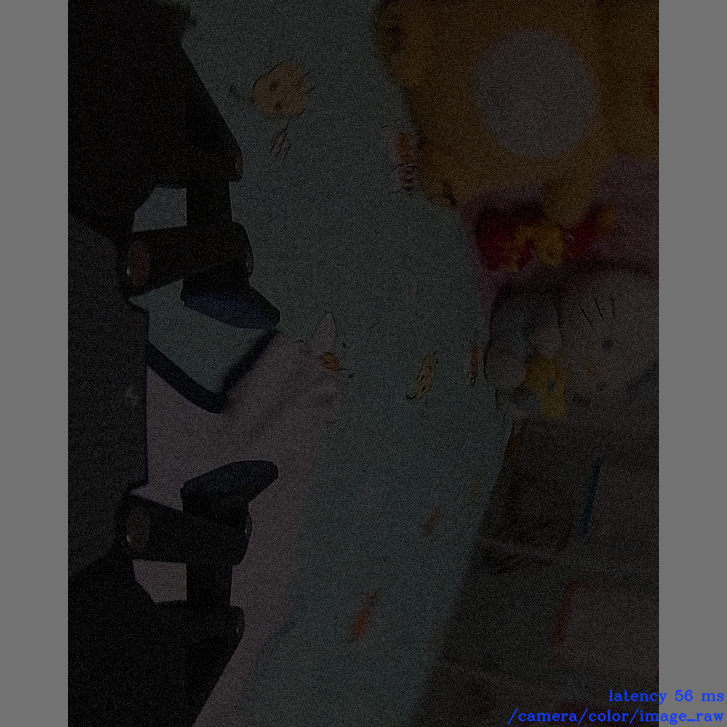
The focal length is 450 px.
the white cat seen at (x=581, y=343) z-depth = 111.8 centimetres.
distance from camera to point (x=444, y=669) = 180.8 centimetres.
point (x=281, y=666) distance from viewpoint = 52.3 centimetres.
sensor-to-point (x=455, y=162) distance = 71.7 centimetres.
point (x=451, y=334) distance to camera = 96.0 centimetres.
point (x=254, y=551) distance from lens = 47.6 centimetres.
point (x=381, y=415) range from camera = 72.0 centimetres.
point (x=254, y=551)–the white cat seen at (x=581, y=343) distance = 99.9 centimetres.
